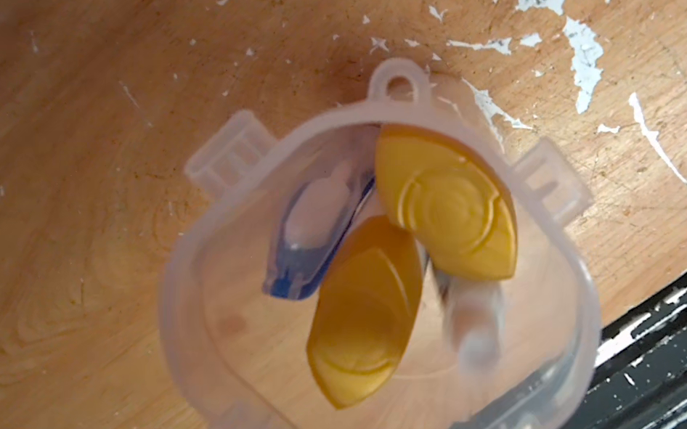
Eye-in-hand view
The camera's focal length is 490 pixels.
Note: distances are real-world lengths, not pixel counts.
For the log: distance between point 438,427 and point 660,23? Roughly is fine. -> 221 mm
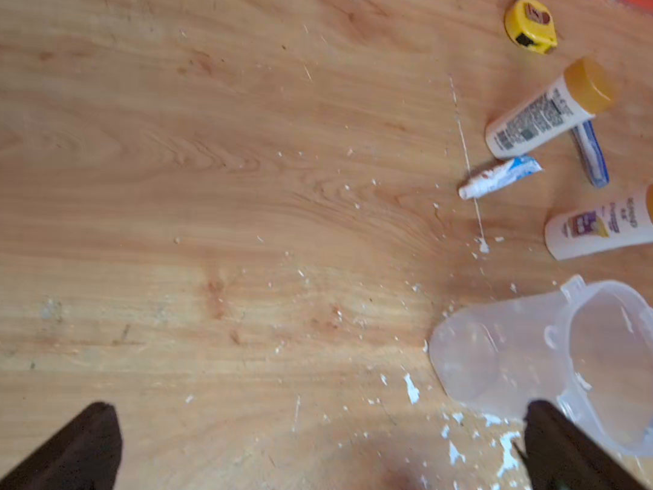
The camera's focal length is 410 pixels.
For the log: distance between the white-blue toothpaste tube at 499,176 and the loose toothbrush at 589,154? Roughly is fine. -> 146 mm
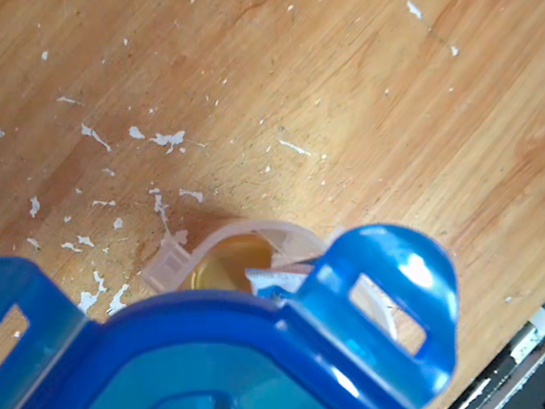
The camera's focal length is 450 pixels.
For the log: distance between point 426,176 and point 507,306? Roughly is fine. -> 94 mm
